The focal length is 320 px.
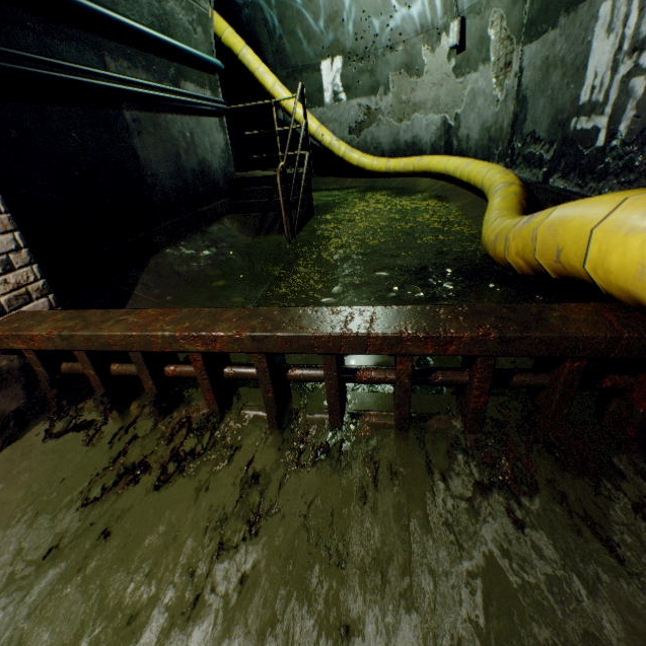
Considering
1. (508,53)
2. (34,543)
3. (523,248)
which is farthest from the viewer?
(508,53)

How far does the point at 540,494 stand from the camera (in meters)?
1.25

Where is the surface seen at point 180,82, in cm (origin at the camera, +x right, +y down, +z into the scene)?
(-190, -319, 431)

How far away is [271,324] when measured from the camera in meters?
1.37

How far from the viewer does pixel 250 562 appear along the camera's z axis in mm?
1256

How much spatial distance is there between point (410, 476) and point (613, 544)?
71 centimetres

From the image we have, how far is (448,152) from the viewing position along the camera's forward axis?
736 centimetres

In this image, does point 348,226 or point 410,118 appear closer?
point 348,226

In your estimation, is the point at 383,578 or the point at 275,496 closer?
the point at 383,578

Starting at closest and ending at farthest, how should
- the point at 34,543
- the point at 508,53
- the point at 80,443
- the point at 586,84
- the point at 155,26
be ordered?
1. the point at 34,543
2. the point at 80,443
3. the point at 586,84
4. the point at 155,26
5. the point at 508,53

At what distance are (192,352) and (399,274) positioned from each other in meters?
2.80

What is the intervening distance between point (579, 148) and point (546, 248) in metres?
2.53

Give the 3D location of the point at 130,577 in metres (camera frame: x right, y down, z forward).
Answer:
(-0.74, 0.98, 1.25)

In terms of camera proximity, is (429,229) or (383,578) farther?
(429,229)

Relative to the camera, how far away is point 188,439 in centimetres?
183

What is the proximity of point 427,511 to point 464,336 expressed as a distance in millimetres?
772

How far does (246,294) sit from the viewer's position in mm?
3265

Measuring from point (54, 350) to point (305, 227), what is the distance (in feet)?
14.2

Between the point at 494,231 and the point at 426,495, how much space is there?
2.15 metres

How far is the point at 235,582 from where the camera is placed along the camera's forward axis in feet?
3.94

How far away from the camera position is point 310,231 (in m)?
5.48

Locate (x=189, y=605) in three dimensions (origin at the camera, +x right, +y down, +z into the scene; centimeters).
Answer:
(-48, 101, 115)

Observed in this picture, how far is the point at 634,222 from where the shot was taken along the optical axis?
111 centimetres
